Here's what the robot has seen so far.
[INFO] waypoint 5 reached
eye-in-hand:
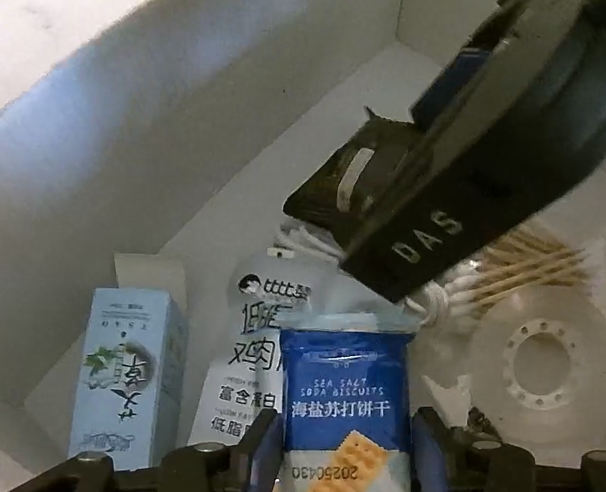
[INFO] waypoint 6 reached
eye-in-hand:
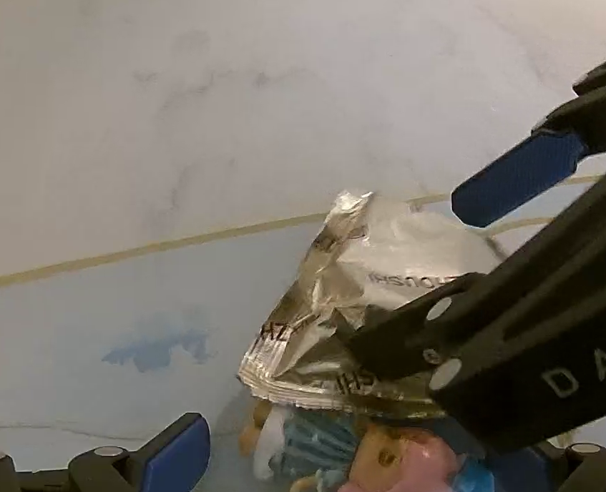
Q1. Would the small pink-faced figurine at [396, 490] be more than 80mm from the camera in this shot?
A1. yes

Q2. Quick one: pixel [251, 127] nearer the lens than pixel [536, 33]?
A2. yes

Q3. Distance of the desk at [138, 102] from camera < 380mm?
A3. yes

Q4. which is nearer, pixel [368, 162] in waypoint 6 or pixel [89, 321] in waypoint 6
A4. pixel [89, 321] in waypoint 6

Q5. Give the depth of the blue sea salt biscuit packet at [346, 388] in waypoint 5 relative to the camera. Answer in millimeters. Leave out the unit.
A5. 130

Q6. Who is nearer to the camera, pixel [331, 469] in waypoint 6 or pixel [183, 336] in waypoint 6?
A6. pixel [331, 469] in waypoint 6

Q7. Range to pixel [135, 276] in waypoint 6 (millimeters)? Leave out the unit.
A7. 184

